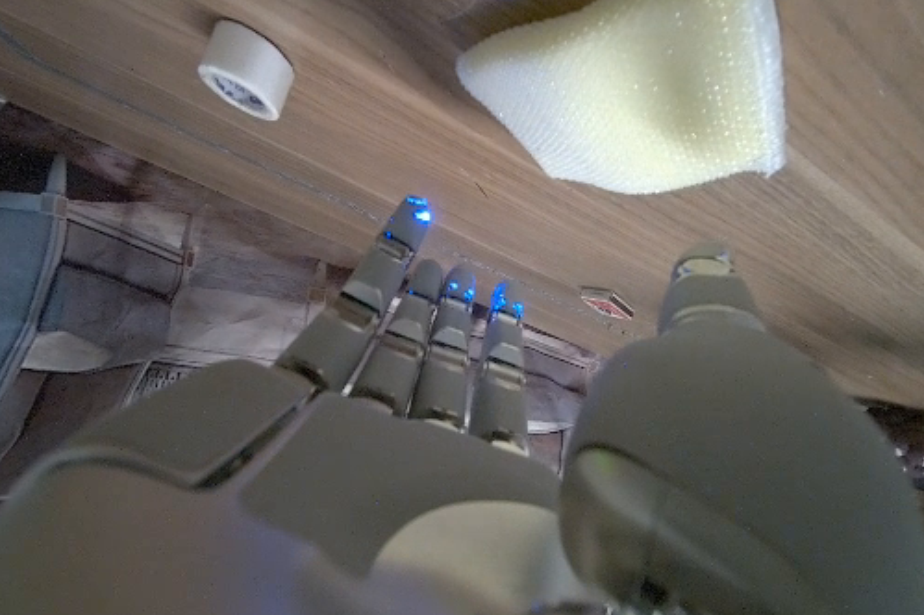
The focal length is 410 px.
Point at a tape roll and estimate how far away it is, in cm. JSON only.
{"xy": [243, 69], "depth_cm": 20.9}
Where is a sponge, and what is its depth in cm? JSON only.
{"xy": [630, 86], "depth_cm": 13.2}
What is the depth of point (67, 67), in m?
0.35
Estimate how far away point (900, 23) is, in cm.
10.9
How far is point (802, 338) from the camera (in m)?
0.35
